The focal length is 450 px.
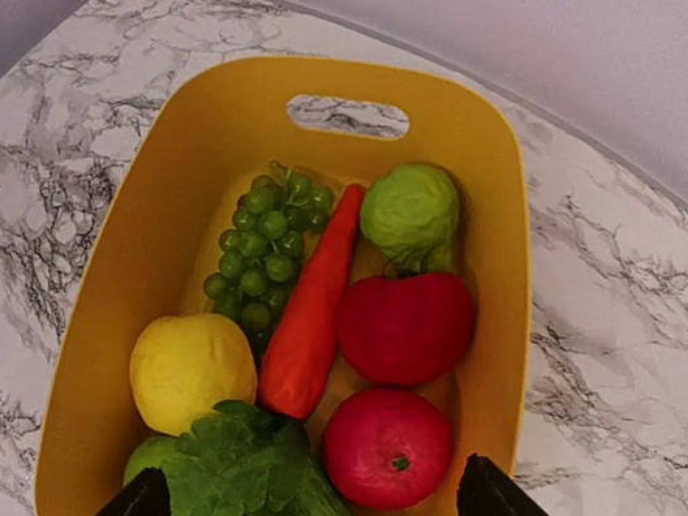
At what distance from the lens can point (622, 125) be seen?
1.200 feet

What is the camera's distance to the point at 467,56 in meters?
0.42

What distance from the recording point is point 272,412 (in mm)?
247

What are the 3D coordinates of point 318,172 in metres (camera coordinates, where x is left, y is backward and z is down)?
(0.019, -0.339, -0.065)

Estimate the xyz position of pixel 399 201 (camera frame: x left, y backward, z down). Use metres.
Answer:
(-0.034, -0.274, -0.035)

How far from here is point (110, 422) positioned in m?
0.21

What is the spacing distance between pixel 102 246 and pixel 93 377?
0.07m

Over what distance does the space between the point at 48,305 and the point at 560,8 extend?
498mm

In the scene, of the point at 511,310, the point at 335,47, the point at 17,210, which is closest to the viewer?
the point at 511,310

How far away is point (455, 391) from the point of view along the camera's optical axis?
0.830 ft

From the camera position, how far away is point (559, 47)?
0.35 meters

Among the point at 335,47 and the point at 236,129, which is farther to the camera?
the point at 335,47

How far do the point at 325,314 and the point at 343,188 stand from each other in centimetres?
11.2

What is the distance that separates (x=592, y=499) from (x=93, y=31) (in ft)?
2.30

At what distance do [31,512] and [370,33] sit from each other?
1.805ft

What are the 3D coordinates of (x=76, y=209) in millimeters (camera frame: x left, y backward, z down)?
(237, -349, -45)

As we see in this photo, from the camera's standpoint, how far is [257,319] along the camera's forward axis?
0.28 metres

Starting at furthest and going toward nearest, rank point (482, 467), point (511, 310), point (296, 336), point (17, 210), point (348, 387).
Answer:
point (17, 210)
point (348, 387)
point (296, 336)
point (511, 310)
point (482, 467)

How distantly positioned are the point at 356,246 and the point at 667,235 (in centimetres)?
29.5

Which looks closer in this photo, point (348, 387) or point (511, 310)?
point (511, 310)

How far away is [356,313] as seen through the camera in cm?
25.0

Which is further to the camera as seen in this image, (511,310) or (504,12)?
(504,12)

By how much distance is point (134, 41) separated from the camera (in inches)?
17.29
